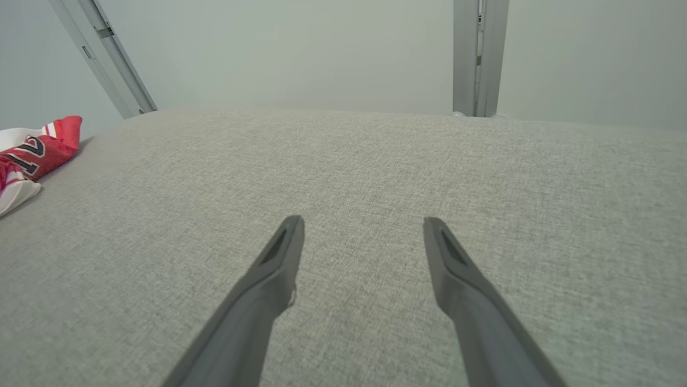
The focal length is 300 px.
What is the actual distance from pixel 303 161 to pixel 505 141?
0.142 metres

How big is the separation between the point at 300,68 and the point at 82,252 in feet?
1.803

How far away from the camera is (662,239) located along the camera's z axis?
0.113 meters

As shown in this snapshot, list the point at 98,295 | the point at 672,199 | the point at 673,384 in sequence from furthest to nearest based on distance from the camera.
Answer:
the point at 98,295 → the point at 672,199 → the point at 673,384

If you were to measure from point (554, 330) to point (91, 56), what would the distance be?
1.131 meters

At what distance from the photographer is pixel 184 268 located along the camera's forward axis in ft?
0.513

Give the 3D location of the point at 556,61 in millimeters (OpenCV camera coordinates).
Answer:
(306, -190, 423)

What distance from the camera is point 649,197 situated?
0.133 m

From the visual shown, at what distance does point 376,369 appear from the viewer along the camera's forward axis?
0.321ft

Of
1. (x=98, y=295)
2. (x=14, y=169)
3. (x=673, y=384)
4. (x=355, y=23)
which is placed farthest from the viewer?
(x=355, y=23)

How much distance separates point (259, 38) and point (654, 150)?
675 mm

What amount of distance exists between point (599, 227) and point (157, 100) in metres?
1.148

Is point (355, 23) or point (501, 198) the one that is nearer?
point (501, 198)

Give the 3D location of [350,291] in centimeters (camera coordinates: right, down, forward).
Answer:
(0.3, 4.1, 12.4)

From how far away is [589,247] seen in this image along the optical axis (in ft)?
0.386

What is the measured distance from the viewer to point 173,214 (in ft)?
0.655

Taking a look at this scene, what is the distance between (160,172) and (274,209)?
14.0cm

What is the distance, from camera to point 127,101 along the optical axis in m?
0.928

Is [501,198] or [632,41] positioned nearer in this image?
[501,198]

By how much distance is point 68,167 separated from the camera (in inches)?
12.97

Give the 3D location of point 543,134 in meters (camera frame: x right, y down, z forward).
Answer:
(0.139, -0.041, 0.204)

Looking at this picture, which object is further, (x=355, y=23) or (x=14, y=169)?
(x=355, y=23)

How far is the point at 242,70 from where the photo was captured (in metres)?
0.728
